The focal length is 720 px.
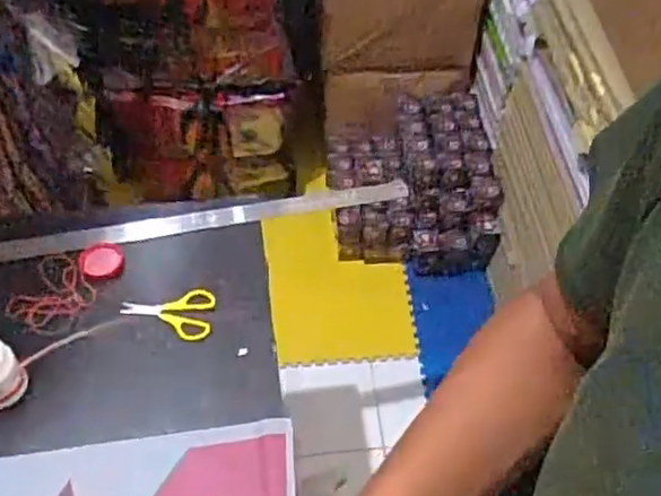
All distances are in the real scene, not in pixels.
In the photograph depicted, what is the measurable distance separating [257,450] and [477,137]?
1.101 metres

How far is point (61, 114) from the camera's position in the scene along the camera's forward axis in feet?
5.213

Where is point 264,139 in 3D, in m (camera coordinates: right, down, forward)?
(-0.155, -0.257, 1.706)

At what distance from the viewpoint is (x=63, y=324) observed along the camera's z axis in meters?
0.889

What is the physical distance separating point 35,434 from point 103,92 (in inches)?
37.13

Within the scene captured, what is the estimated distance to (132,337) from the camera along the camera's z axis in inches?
33.87

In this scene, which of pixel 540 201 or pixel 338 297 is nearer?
pixel 540 201

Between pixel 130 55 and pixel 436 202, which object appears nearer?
pixel 130 55

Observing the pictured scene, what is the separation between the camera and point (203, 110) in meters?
1.561

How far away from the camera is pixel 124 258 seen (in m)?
0.945

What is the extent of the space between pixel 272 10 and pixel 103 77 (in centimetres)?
38.6

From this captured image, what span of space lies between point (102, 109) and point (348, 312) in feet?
2.511

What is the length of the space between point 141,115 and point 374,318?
0.760 meters

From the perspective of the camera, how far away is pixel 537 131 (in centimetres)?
139.0

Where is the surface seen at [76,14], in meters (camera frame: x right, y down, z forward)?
(-0.501, -0.461, 1.434)

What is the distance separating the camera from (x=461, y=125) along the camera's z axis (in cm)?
169.3

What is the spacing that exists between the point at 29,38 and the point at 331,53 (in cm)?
61.9

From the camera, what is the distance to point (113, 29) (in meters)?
1.456

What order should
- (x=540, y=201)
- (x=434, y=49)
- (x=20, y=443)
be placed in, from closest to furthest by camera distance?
1. (x=20, y=443)
2. (x=540, y=201)
3. (x=434, y=49)

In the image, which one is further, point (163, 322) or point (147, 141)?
point (147, 141)

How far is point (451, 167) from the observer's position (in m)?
1.696

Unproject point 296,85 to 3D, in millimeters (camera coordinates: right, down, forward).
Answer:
(-78, -373, 1652)

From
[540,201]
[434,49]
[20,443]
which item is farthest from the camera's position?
[434,49]
